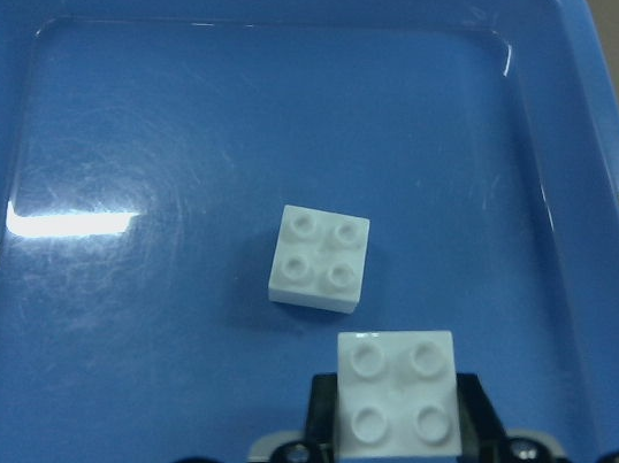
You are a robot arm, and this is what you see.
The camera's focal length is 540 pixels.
[request] Moving the blue tray at pixel [183, 87] horizontally to reach the block at pixel [397, 393]: right or left?
A) left
B) right
[reply] B)
[request] With respect to the camera, is the block at pixel [397, 393] moved farther or closer when it's brought to the blue tray at pixel [183, 87]?
A) farther
B) closer
[reply] A)
[request] Assess: is the block at pixel [397, 393] narrow enough for a finger spread of 2 inches?
A) Yes
B) No
[reply] A)
[request] Relative to where the blue tray at pixel [183, 87] is in the frame, is the block at pixel [397, 393] up or down?
A) down
B) up
[reply] A)
